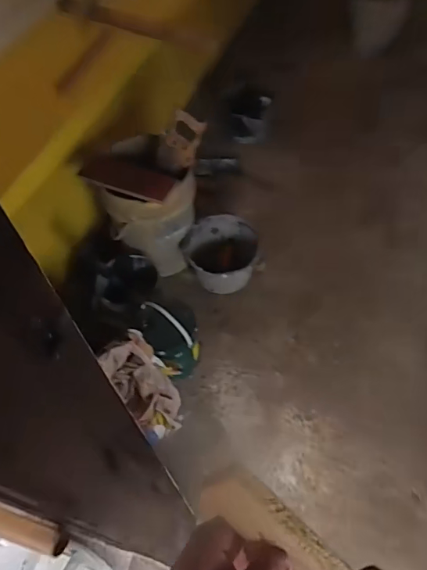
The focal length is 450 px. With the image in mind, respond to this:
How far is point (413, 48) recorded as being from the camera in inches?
93.01

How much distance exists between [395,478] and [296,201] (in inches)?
34.67

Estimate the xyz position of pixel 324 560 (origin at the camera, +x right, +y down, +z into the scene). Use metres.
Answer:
(0.080, 0.199, 0.314)

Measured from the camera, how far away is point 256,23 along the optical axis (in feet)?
8.485

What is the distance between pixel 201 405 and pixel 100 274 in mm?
543

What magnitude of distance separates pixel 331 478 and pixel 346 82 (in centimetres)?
226.9

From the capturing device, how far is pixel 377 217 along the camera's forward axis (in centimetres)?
182.0

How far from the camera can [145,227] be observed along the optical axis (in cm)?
140.0

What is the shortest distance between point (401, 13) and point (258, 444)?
90.41 inches

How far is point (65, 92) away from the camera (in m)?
1.121

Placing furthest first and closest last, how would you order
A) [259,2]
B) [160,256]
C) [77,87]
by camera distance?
[259,2]
[160,256]
[77,87]

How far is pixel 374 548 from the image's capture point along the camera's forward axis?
1164 millimetres

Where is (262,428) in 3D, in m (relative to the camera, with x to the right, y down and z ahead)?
(0.148, 0.434, 1.335)

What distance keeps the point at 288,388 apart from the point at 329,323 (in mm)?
259

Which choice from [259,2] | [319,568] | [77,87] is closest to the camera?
[319,568]

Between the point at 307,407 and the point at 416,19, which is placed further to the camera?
the point at 416,19

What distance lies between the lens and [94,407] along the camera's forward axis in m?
0.516

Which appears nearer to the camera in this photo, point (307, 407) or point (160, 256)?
point (307, 407)

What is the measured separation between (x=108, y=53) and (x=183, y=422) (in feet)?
3.467

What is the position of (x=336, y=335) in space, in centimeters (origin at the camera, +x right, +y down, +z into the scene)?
(40.3, 16.8, 144.4)

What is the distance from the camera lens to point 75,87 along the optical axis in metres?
1.143

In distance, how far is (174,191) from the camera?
1331 mm

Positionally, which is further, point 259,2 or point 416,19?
point 259,2
